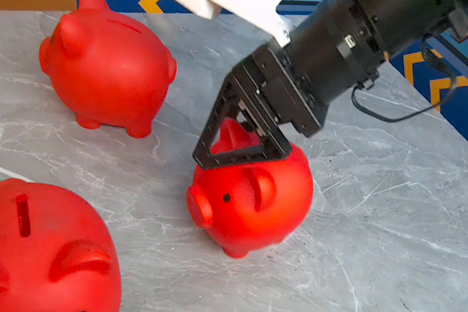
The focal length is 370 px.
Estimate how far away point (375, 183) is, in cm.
51.7
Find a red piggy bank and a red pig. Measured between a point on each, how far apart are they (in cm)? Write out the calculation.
Red piggy bank: at (109, 65), depth ≈ 34.5 cm
Red pig: at (25, 286), depth ≈ 19.8 cm
Offset across the image ≈ 16.6 cm
Depth offset = 34.5 - 19.8 = 14.7 cm
Distance = sqrt(offset across the image^2 + depth offset^2) = sqrt(16.6^2 + 14.7^2) = 22.2 cm
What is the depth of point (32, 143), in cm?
36.6
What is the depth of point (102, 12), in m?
0.353
